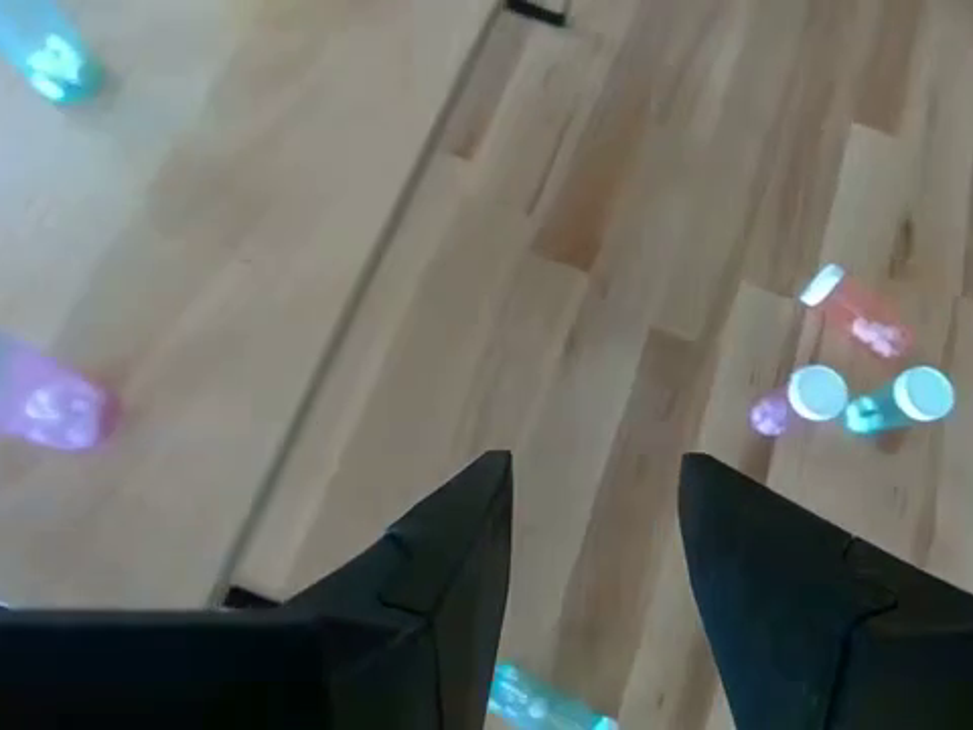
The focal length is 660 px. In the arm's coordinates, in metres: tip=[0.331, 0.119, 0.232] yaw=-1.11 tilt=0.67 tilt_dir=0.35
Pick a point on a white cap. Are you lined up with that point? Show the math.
White cap: pixel (815, 388)
Spot straight below the gripper: (528, 555)
Error right in the image ≈ 0.136 m
Error up in the image ≈ 0.074 m
Image right, in the arm's axes = (cos(yaw), sin(yaw)) = (cos(-1.11), sin(-1.11)) = (0.445, -0.896)
Image up, in the arm's axes = (-sin(yaw), cos(yaw)) = (0.896, 0.445)
Move = error right * image right + error up * image up = 0.136 * (0.445, -0.896) + 0.074 * (0.896, 0.445) = (0.127, -0.089) m
New position = tip + move = (0.331, 0.119) + (0.127, -0.089) = (0.458, 0.030) m
Distance to move = sqrt(0.127^2 + (-0.089)^2) = 0.155 m
Lined up (within 0.02 m)? 0.155 >= 0.02, so no
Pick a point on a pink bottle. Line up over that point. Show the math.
Pink bottle: pixel (856, 311)
Spot straight below the gripper: (528, 555)
Error right in the image ≈ 0.200 m
Error up in the image ≈ 0.143 m
Image right, in the arm's axes = (cos(yaw), sin(yaw)) = (cos(-1.11), sin(-1.11)) = (0.445, -0.896)
Image up, in the arm's axes = (-sin(yaw), cos(yaw)) = (0.896, 0.445)
Move = error right * image right + error up * image up = 0.200 * (0.445, -0.896) + 0.143 * (0.896, 0.445) = (0.217, -0.116) m
New position = tip + move = (0.331, 0.119) + (0.217, -0.116) = (0.548, 0.003) m
Distance to move = sqrt(0.217^2 + (-0.116)^2) = 0.246 m
Lined up before moving (within 0.02 m)? 0.246 >= 0.02, so no
